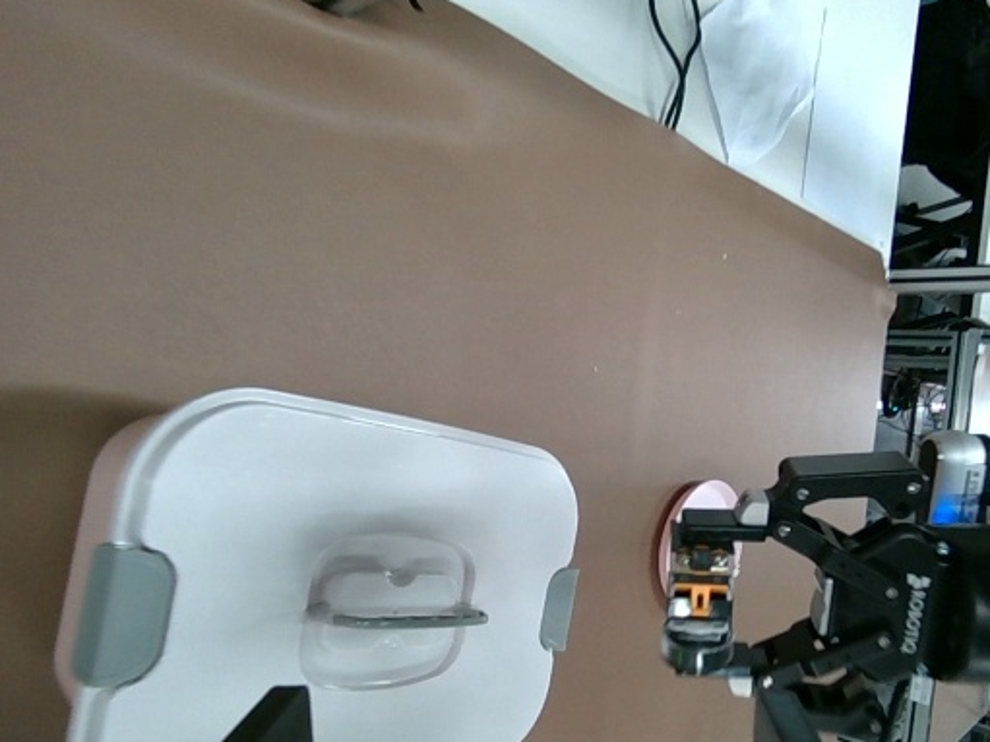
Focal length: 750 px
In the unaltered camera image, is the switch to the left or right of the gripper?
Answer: Right
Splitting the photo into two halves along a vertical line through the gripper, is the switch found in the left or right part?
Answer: Right
